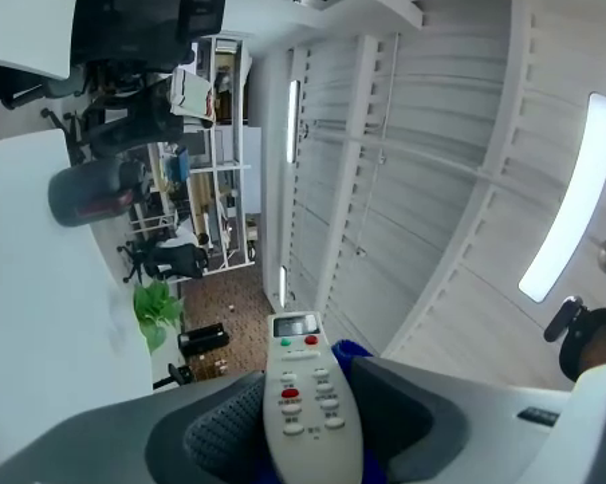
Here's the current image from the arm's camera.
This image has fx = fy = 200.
Along the viewing direction, how far away is pixel 240,152, in m?
Answer: 2.97
How far is pixel 246,323 located from pixel 361,94, in m?
Answer: 5.09
Depth to pixel 475,140, please. Measure in m.
Answer: 1.22
Who's farther from the camera here, pixel 225,82 or pixel 412,345?
Answer: pixel 225,82
What's the camera depth reading for pixel 138,256, in m?
Answer: 2.19
What's the 3D distance pixel 412,345 to pixel 138,256, in m?
Answer: 3.49
